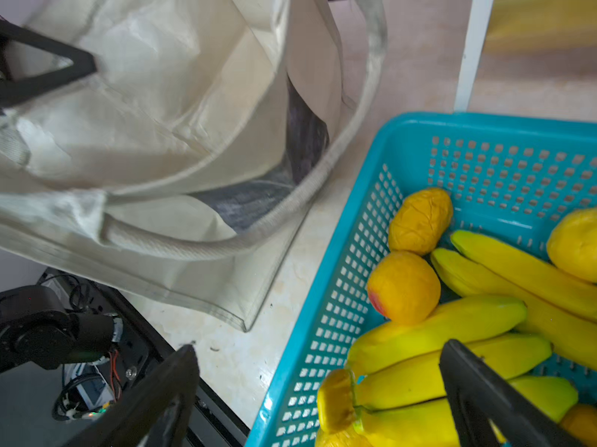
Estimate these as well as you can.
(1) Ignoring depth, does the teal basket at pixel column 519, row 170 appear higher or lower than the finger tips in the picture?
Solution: The teal basket at pixel column 519, row 170 is higher in the picture.
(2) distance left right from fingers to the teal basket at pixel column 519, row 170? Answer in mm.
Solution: Approximately 183 millimeters to the right.
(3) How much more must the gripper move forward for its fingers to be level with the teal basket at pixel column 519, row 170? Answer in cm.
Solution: About 15.4 centimeters, forward only.
